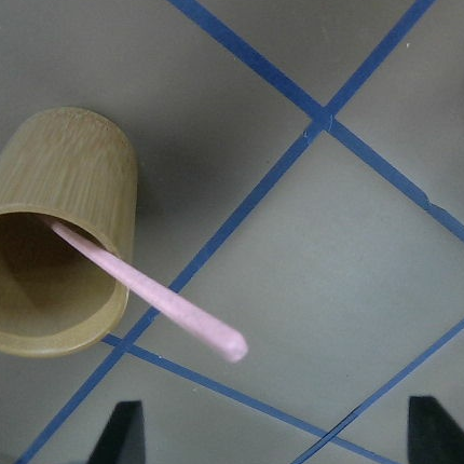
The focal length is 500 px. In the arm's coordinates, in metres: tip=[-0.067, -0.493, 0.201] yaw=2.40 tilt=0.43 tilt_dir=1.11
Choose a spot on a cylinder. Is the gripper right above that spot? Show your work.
Cylinder: at (12, 285)
Going straight down, the gripper lands at: (213, 176)
Gap right in the picture ≈ -0.115 m
Gap up in the picture ≈ -0.018 m
Picture right, in the arm's axes = (cos(yaw), sin(yaw)) = (cos(2.40), sin(2.40)) = (-0.737, 0.675)
Picture up, in the arm's axes = (-sin(yaw), cos(yaw)) = (-0.675, -0.737)
Move = gap right · picture right + gap up · picture up = -0.115 · (-0.737, 0.675) + (-0.018) · (-0.675, -0.737) = (0.097, -0.064) m
Target = tip + move = (-0.067, -0.493) + (0.097, -0.064) = (0.030, -0.557) m
Length of the move = √(0.097² + (-0.064)²) = 0.116 m
Lined up (within 0.02 m)? 0.116 ≥ 0.02, so no
